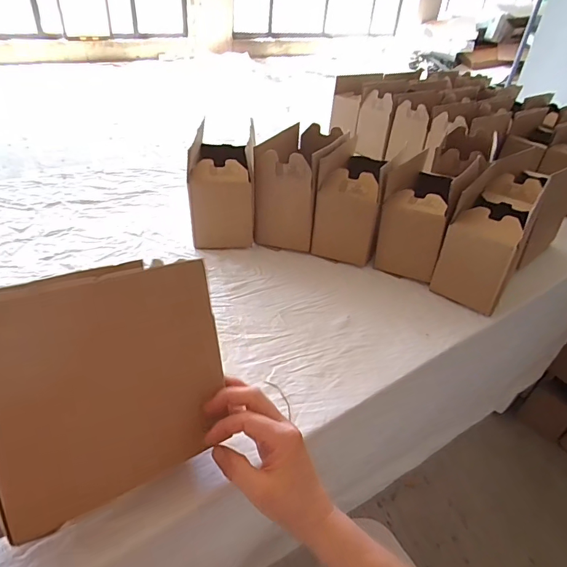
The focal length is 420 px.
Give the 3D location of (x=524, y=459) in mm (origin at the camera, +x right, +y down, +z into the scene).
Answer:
(720, 526, 1251)

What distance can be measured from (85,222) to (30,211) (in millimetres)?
114

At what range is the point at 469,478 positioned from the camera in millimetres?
1209

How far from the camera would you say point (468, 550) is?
1.046 metres

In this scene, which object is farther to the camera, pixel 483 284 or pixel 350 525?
pixel 483 284

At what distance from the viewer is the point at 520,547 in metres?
1.073

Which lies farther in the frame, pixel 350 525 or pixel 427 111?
pixel 427 111

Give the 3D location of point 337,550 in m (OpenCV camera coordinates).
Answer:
(0.045, 0.222, 0.349)

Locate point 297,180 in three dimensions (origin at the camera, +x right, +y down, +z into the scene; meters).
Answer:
(0.025, -0.178, 0.724)

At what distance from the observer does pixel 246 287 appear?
702 mm

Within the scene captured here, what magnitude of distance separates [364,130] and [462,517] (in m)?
1.127

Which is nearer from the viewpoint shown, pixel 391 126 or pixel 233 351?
pixel 233 351

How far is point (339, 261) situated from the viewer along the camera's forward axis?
79.1 centimetres

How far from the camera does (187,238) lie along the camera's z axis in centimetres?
80.1

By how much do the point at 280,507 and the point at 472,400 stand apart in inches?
34.38

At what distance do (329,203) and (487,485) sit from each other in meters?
0.986

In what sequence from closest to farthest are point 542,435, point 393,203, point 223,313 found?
point 223,313
point 393,203
point 542,435

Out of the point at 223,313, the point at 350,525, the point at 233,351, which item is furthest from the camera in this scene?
the point at 223,313

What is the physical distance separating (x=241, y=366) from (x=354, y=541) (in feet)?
0.860

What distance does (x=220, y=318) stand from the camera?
0.632 meters

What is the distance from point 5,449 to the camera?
0.302 metres

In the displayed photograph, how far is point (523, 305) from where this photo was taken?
104.0cm

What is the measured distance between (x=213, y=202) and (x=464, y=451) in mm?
1075
